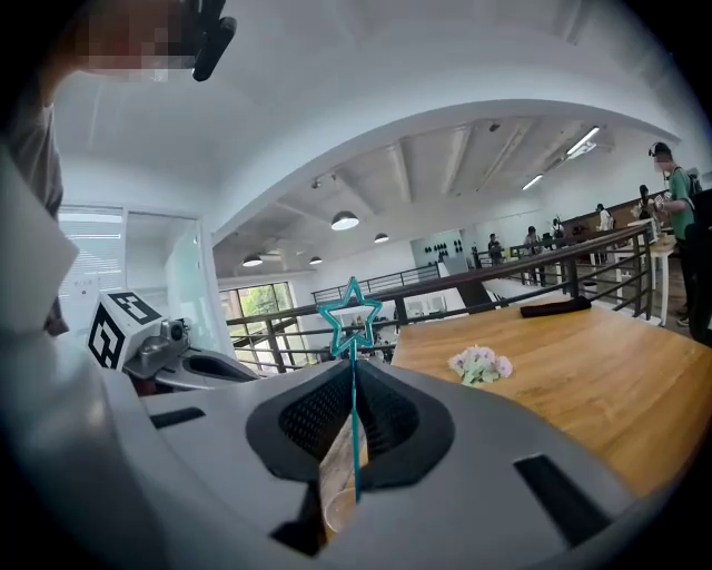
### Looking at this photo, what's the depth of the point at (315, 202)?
4.10 m

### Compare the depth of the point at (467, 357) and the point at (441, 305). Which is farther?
the point at (441, 305)

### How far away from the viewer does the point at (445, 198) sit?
5.14 m

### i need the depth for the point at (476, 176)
3.90 m

